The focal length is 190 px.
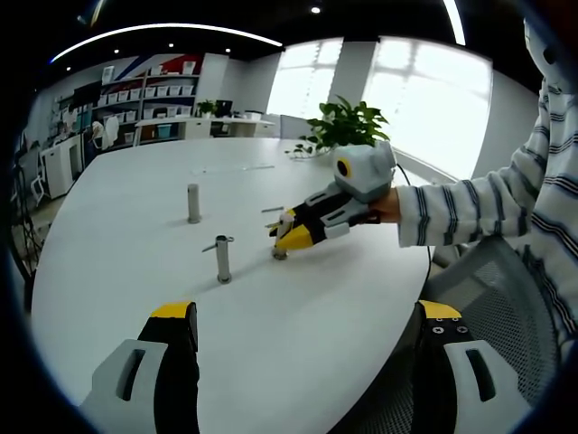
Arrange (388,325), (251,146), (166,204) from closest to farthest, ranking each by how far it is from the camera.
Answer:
(388,325)
(166,204)
(251,146)

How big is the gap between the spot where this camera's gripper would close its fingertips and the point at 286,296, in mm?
113

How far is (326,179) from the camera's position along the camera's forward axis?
0.663m

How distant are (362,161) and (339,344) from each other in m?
0.215

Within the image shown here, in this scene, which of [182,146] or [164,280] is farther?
[182,146]

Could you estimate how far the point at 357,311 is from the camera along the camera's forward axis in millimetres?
220

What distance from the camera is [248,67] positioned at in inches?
152.66

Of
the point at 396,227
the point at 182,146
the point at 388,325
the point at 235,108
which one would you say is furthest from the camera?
the point at 235,108

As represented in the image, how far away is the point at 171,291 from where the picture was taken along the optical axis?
0.576 ft

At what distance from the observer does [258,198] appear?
0.421m

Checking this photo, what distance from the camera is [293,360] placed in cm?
15.2

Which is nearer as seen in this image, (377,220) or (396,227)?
(377,220)

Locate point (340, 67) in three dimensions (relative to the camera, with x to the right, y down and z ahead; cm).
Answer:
(60.8, -242.4, 225.3)

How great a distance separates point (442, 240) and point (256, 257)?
29.4 cm

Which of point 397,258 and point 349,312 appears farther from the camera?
point 397,258

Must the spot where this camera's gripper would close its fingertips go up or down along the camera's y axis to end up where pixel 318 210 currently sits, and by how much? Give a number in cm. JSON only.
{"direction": "up", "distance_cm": 7.5}

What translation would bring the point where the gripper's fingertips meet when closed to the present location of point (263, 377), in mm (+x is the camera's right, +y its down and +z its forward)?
(-39, 84, 14)

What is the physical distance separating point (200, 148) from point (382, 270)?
32.10 inches

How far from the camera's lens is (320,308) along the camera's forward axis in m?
0.215

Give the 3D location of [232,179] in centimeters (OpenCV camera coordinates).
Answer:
(-18.8, -11.3, 48.3)

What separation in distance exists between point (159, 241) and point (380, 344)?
13.23 inches

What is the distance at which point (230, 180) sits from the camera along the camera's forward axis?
47.7 cm

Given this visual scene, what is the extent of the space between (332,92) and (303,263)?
121.33 inches

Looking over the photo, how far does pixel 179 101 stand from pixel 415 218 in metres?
5.271

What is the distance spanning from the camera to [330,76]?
99.78 inches

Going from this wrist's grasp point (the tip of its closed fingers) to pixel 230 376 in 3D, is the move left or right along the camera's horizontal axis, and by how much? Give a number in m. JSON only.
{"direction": "left", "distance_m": 0.068}

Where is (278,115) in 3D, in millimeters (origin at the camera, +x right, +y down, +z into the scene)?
(-493, -2205, 3533)
